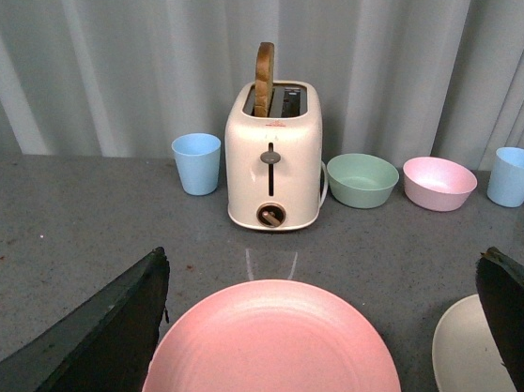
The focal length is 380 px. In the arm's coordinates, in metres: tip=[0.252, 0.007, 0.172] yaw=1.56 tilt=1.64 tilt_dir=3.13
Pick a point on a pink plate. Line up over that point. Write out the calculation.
Pink plate: at (270, 347)
Spot straight below the gripper: below the picture
Error right in the picture: about -0.020 m
Error up in the picture: about 0.193 m
Picture right, in the arm's axes = (cos(yaw), sin(yaw)) = (cos(1.56), sin(1.56)) = (0.011, 1.000)
Picture up, in the arm's axes = (-sin(yaw), cos(yaw)) = (-1.000, 0.011)
Move = error right * picture right + error up * picture up = -0.020 * (0.011, 1.000) + 0.193 * (-1.000, 0.011) = (-0.193, -0.018) m
New position = tip + move = (0.252, 0.007) + (-0.193, -0.018) = (0.059, -0.011) m
Distance to move = sqrt((-0.193)^2 + (-0.018)^2) = 0.194 m
Lined up to begin with (within 0.02 m)? 0.194 >= 0.02, so no
